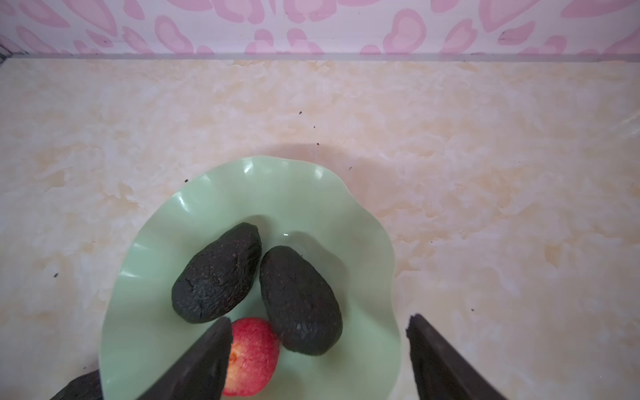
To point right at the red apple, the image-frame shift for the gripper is down.
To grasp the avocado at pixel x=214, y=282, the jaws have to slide left.
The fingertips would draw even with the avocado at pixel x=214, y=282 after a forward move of 7.6 cm.
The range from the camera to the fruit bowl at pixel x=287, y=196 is 21.9 cm.
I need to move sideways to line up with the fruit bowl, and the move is 2.7 cm to the left.
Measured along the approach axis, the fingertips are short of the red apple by 3.9 cm.
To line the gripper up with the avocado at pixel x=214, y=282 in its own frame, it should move 8.4 cm to the left and 5.3 cm down.
